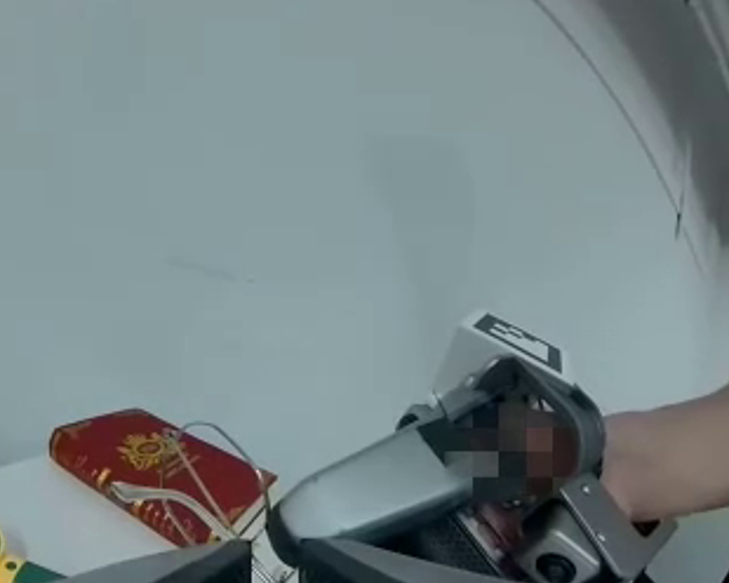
How distant is the point at column 172, row 339 from the point at column 391, row 572? Answer in m. Leave out the unit.

0.579

How distant is the point at column 589, row 330 from the point at column 278, row 88? Answer in m. Leave out the unit.

1.144

How distant is the point at column 499, row 102 from the point at column 335, row 342? Answer in m. Leave out the unit.

0.719

how far away is the point at column 391, row 572 from the camera in this shot
Answer in m. Leave out the unit.

0.073

Of the point at column 278, row 88 and the point at column 436, row 316, which one is farther from the camera?

point at column 436, row 316

Give me the depth of the point at column 172, row 339. Answer in m. Leave out the unit.

0.545

The point at column 589, row 330 is how far from the camera? Answer in m. Leave out the unit.

1.141

